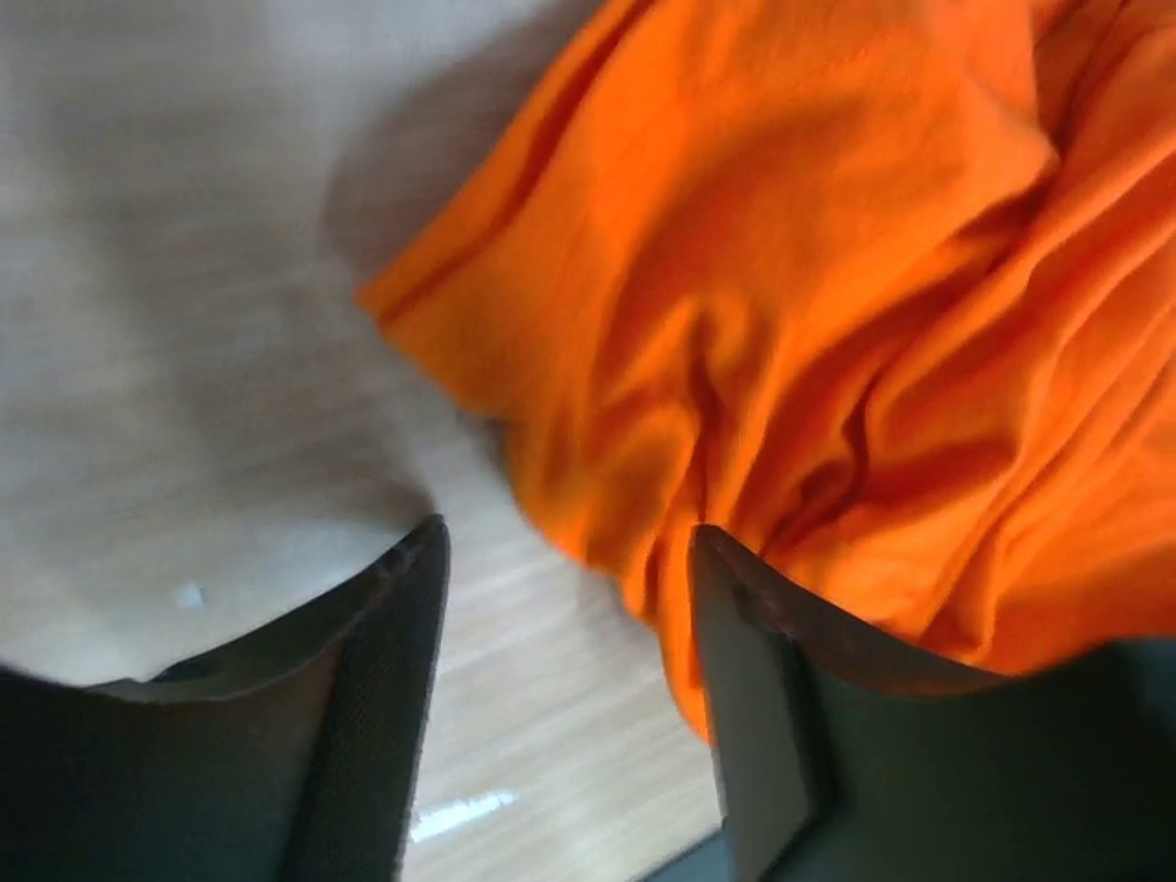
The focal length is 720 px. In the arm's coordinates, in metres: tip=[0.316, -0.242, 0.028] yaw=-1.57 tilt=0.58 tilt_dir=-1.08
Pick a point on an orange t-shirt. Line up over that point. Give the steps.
Orange t-shirt: at (825, 313)
Where the gripper would land: (566, 524)
Gap right in the image ≈ 0.043 m
Gap up in the image ≈ 0.046 m
Image right, in the arm's axes = (cos(yaw), sin(yaw)) = (cos(-1.57), sin(-1.57)) = (0.001, -1.000)
Image up, in the arm's axes = (-sin(yaw), cos(yaw)) = (1.000, 0.001)
Move = gap right × image right + gap up × image up = 0.043 × (0.001, -1.000) + 0.046 × (1.000, 0.001) = (0.046, -0.043) m
Target = tip + move = (0.316, -0.242) + (0.046, -0.043) = (0.362, -0.285) m
Distance to move = √(0.046² + (-0.043)²) = 0.063 m
Lined up before moving (within 0.02 m)? 0.063 ≥ 0.02, so no
